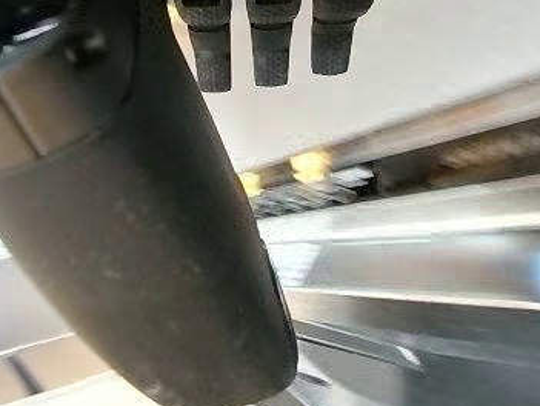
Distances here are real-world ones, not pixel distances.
The direct distance between the spot at pixel (94,279) and the spot at pixel (171,351) works out to 24 millimetres.
Straight-line distance, the spot at pixel (485,369) to the spot at pixel (177,371): 209 millimetres.
The scene depth at the spot at pixel (93,266) is 72 millimetres.
The distance from the camera to the spot at pixel (103,306) is 79 millimetres.
The depth of the spot at pixel (62,243) is 69 millimetres.
Comparing the spot at pixel (94,279) with the spot at pixel (485,369), the object at greater depth is the spot at pixel (485,369).
